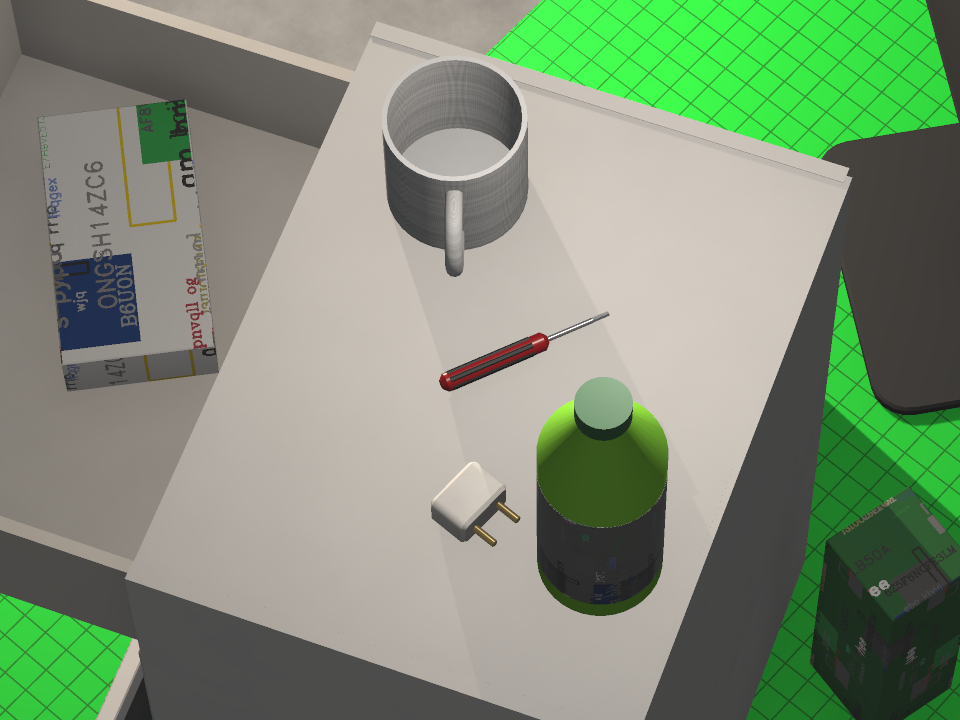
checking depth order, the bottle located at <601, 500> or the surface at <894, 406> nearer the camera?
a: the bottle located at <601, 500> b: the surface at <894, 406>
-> a: the bottle located at <601, 500>
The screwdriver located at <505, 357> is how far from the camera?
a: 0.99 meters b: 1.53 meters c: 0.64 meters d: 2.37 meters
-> d: 2.37 meters
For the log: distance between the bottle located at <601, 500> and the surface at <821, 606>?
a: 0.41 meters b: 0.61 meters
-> b: 0.61 meters
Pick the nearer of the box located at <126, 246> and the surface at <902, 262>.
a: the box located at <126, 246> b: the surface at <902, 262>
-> a: the box located at <126, 246>
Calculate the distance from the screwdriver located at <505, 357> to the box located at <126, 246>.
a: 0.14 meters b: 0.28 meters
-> b: 0.28 meters
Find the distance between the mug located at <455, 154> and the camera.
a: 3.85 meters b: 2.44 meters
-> b: 2.44 meters
